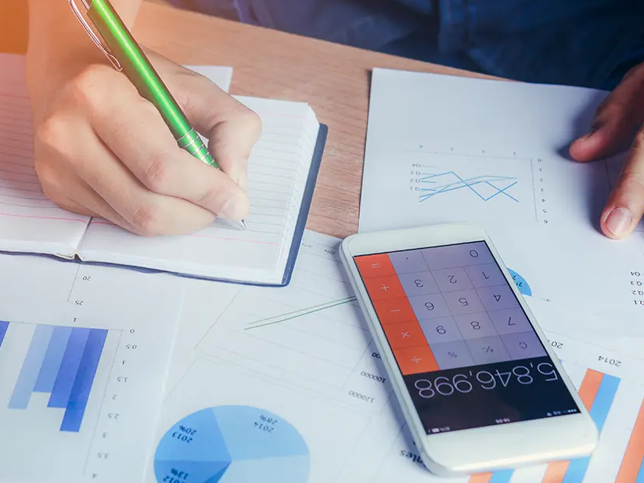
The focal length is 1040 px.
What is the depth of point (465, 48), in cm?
65.0
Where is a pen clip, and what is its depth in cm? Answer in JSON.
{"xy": [91, 33], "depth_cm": 47.4}
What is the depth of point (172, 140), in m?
0.45
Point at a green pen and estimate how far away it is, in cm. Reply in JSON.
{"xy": [134, 62], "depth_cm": 46.0}
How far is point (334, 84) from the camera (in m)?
0.58
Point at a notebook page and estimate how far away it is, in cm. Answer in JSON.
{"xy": [222, 238], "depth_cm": 48.0}
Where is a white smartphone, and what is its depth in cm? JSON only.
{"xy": [463, 351], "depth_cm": 43.7}
